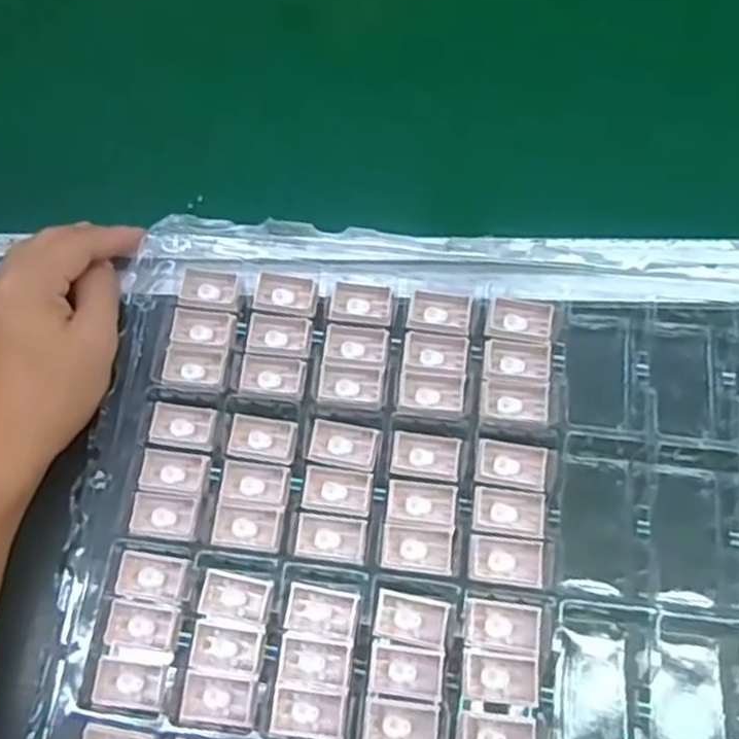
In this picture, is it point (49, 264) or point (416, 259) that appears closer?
point (49, 264)

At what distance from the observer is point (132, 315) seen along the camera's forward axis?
0.41 m

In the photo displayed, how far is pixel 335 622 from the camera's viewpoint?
381 millimetres

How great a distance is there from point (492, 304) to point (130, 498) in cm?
21.4

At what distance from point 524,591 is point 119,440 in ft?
0.68

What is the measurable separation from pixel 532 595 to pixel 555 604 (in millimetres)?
11

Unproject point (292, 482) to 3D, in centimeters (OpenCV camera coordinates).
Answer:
(-4.0, 5.8, 40.1)

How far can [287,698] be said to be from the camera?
1.198 feet

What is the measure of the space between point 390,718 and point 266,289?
8.96 inches

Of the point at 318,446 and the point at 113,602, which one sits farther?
the point at 318,446

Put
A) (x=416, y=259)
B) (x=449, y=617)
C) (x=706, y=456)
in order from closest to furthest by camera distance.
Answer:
(x=449, y=617), (x=706, y=456), (x=416, y=259)

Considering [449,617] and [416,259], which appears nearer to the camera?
[449,617]

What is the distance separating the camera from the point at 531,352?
0.43 m

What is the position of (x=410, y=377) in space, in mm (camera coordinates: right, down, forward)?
(20, 5, 422)

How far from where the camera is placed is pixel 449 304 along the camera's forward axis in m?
0.44

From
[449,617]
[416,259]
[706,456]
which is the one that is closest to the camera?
[449,617]

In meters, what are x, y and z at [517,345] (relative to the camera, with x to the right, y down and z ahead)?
(0.077, -0.012, 0.430)

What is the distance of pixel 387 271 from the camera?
1.460 feet

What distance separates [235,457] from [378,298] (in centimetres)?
11.7

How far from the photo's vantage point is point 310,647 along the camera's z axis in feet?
1.23

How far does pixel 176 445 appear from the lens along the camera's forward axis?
1.342 feet

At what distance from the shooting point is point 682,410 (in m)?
0.42
